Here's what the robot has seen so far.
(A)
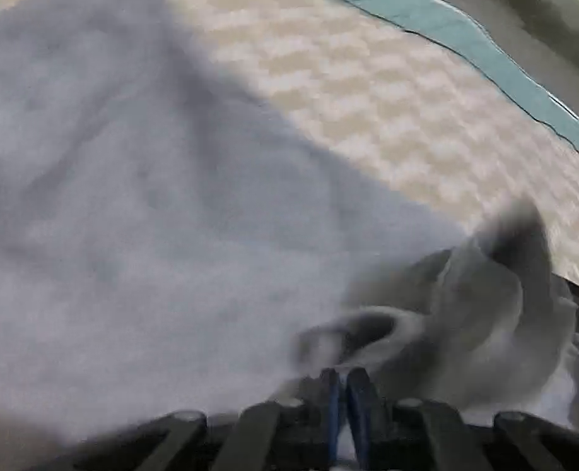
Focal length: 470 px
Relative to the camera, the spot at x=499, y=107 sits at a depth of 39.2 centimetres.
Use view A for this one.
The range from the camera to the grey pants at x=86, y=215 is 15.8 centimetres.
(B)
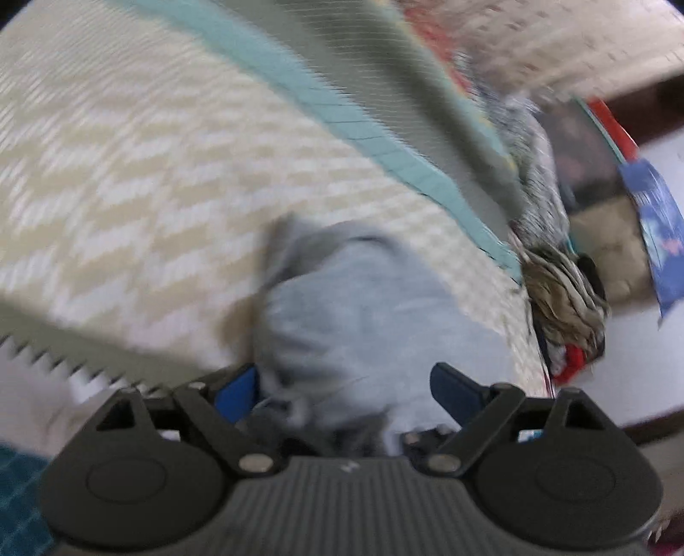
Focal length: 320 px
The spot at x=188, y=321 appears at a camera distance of 14.9 centimetres.
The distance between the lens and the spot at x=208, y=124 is 19.2 centimetres.
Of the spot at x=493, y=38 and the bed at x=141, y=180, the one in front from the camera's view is the bed at x=141, y=180.
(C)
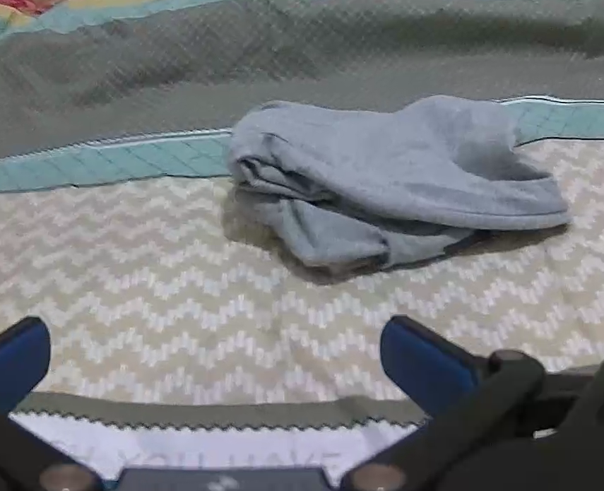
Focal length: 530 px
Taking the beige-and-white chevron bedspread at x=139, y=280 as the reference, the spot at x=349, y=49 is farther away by 22.9 centimetres.
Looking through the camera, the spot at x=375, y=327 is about 37.8 centimetres away.
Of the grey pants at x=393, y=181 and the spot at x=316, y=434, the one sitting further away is the grey pants at x=393, y=181.
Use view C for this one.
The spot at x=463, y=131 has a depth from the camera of 46.8 centimetres.
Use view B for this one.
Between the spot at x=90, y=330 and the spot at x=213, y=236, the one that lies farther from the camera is the spot at x=213, y=236.
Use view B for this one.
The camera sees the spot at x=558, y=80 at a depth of 93.4 centimetres.
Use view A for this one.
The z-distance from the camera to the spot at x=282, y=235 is 20.0 centimetres.
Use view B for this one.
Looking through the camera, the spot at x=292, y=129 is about 26.1 centimetres away.
